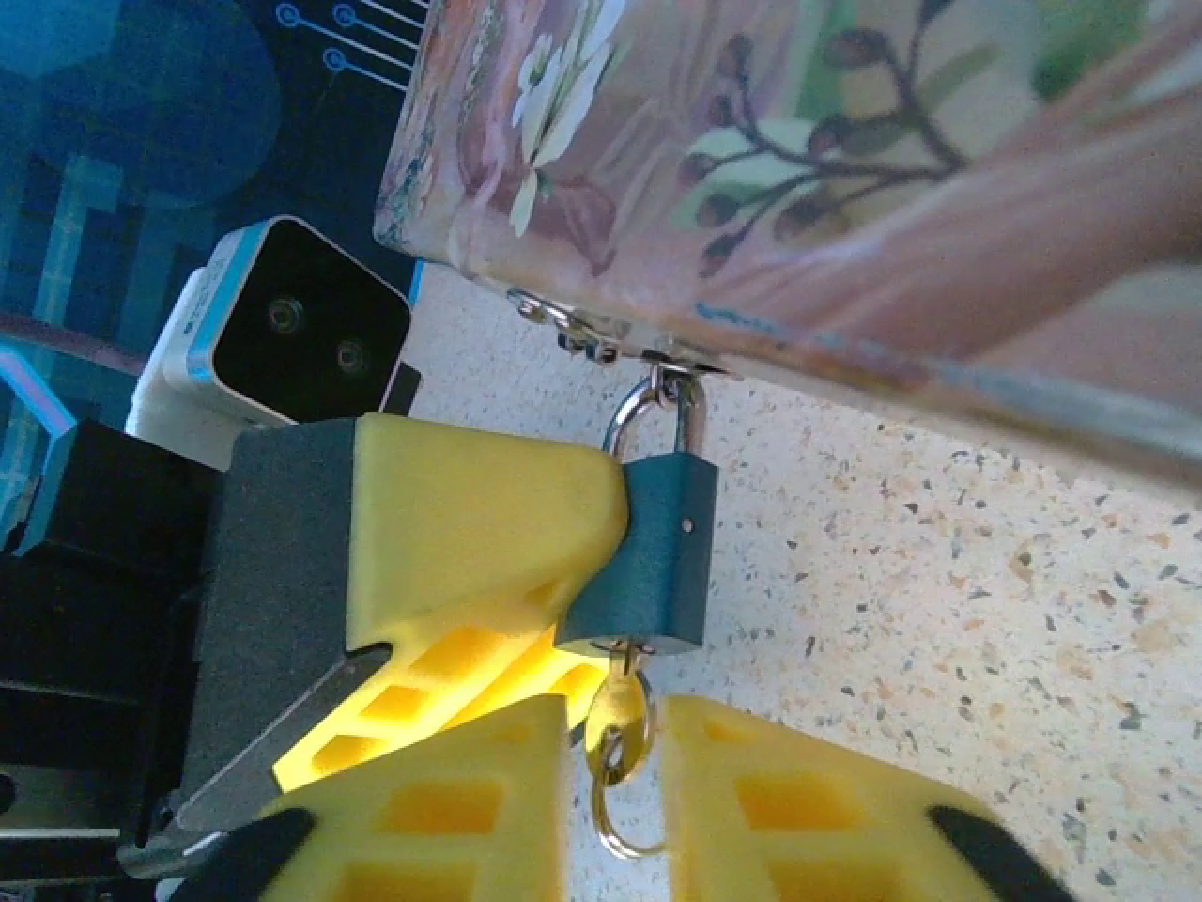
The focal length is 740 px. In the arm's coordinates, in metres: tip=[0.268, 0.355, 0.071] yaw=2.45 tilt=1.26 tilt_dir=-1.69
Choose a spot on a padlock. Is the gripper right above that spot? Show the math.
Padlock: pixel (645, 600)
Where the gripper would land: (934, 751)
Error right in the picture ~ 0.007 m, ignoring height (the point only appears left of the landing spot because of the viewpoint)
Error up in the picture ~ 0.015 m
Picture right, in the arm's axes = (cos(yaw), sin(yaw)) = (cos(2.45), sin(2.45)) = (-0.770, 0.638)
Picture up, in the arm's axes = (-sin(yaw), cos(yaw)) = (-0.638, -0.770)
Move = error right * picture right + error up * picture up = 0.007 * (-0.770, 0.638) + 0.015 * (-0.638, -0.770) = (-0.015, -0.007) m
Goal = tip + move = (0.268, 0.355) + (-0.015, -0.007) = (0.253, 0.348) m
Distance to move = sqrt((-0.015)**2 + (-0.007)**2) = 0.017 m
Lined up (within 0.02 m)? 0.017 < 0.02, so yes
